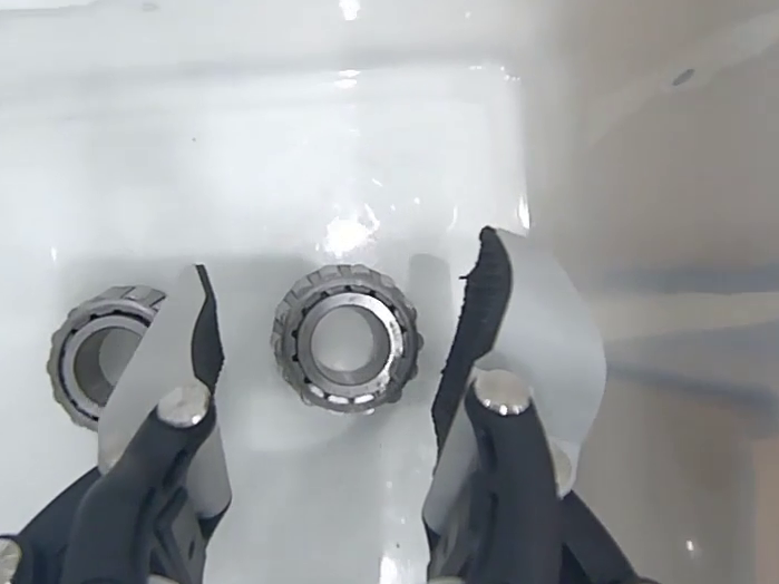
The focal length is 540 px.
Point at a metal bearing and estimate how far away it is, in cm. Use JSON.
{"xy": [366, 379], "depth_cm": 13.2}
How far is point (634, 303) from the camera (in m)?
0.11
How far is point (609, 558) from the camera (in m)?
0.07
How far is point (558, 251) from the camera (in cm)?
14.0
